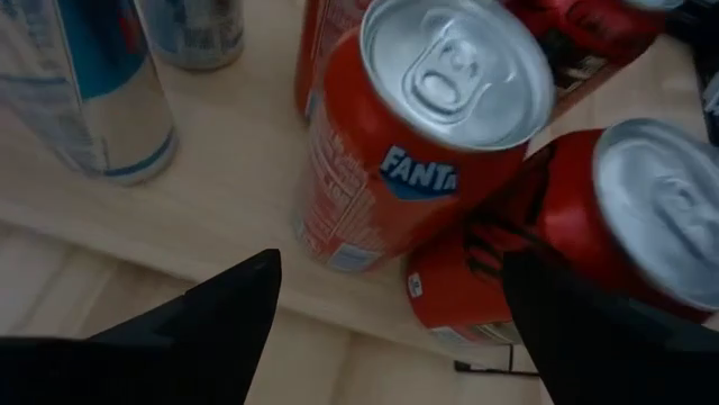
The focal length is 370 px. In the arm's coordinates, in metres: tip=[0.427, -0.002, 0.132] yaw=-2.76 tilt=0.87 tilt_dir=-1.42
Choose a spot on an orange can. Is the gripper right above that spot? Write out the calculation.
Orange can: at (421, 146)
Where the gripper would land: (338, 321)
Error right in the image ≈ -0.004 m
Error up in the image ≈ 0.020 m
Image right, in the arm's axes = (cos(yaw), sin(yaw)) = (cos(-2.76), sin(-2.76)) = (-0.928, -0.372)
Image up, in the arm's axes = (-sin(yaw), cos(yaw)) = (0.372, -0.928)
Move = error right × image right + error up × image up = -0.004 × (-0.928, -0.372) + 0.020 × (0.372, -0.928) = (0.011, -0.017) m
Target = tip + move = (0.427, -0.002) + (0.011, -0.017) = (0.438, -0.019) m
Distance to move = √(0.011² + (-0.017)²) = 0.02025 m
Lined up (within 0.02 m)? 0.02025 ≥ 0.02, so no
